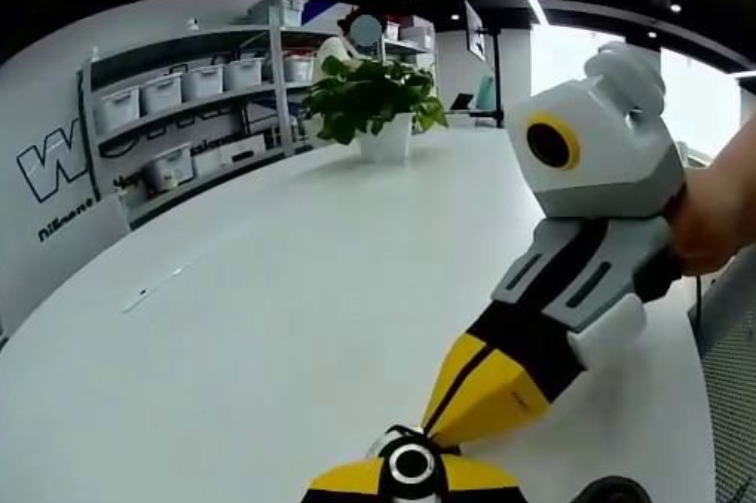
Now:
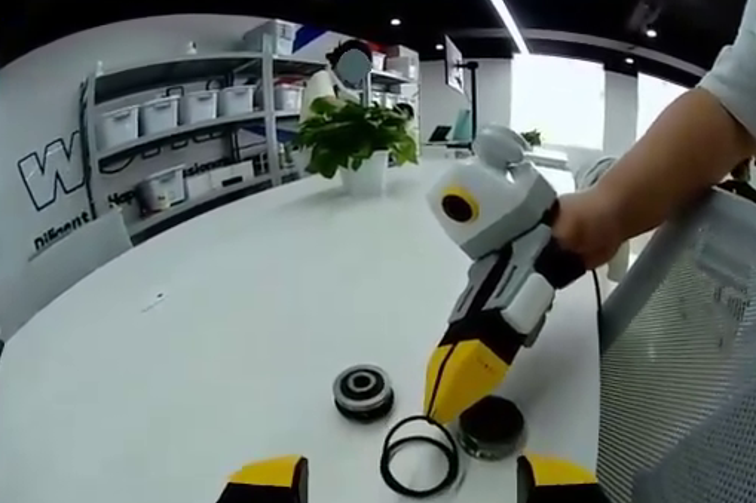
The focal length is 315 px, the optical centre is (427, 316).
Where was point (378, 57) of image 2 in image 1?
[392, 26]
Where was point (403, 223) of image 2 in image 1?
[437, 194]
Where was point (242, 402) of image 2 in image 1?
[230, 473]
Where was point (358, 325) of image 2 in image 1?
[393, 344]
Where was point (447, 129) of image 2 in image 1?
[470, 97]
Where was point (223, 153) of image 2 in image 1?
[233, 129]
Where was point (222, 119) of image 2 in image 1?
[229, 93]
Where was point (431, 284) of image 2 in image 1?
[488, 277]
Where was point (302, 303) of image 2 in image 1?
[311, 305]
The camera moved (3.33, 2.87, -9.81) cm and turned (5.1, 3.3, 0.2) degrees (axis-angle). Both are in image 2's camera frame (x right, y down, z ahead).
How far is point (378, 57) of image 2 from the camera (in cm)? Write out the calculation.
Same point in image 1: (392, 26)
Lens distortion: too large to triangulate
Depth ≈ 286.5 cm
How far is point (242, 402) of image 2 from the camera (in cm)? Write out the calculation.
Same point in image 1: (230, 473)
Lens distortion: too large to triangulate
Depth ≈ 21.6 cm
